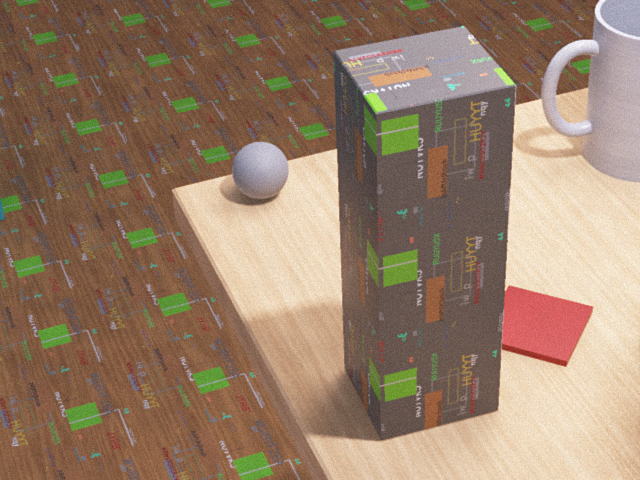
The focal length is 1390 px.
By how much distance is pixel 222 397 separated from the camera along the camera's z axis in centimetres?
190.5

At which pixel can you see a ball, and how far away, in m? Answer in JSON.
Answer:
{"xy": [260, 170], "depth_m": 0.954}

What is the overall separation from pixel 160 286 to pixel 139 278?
0.131ft

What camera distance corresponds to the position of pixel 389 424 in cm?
77.9

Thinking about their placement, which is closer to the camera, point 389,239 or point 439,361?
point 389,239

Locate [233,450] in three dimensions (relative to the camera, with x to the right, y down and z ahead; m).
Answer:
(-0.113, 0.276, 1.824)

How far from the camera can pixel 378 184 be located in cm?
68.0

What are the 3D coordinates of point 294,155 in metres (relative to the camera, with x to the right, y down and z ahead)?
(-0.044, -0.145, 2.381)

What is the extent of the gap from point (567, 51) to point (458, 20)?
6.011 ft

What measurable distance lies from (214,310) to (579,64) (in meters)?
0.940

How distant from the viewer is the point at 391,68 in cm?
68.8

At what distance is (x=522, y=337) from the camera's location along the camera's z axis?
0.845 metres

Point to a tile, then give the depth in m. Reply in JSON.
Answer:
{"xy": [542, 325], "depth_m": 0.853}

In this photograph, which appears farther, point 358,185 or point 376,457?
point 376,457

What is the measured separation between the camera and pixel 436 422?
790 mm

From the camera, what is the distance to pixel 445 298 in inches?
29.04

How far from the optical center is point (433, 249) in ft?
2.347

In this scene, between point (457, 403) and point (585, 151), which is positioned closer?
point (457, 403)

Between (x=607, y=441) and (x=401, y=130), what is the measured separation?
0.234 metres
